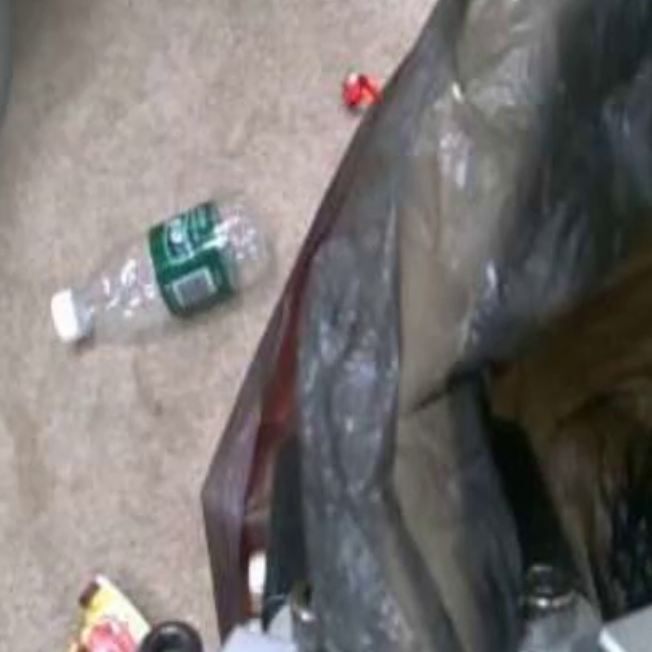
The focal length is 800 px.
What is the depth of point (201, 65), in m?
0.867
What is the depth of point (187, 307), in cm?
69.2
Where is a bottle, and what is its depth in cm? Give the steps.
Position in the image: (201, 256)
Edges: (56, 330), (257, 229)
Apparent size = √((257 − 56)² + (330 − 229)²) = 225 px
Real size ≈ 18.8 cm
Depth = focal length × real size / apparent size = 800 × 18.8 / 225 = 66.8 cm
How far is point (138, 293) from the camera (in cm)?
69.4
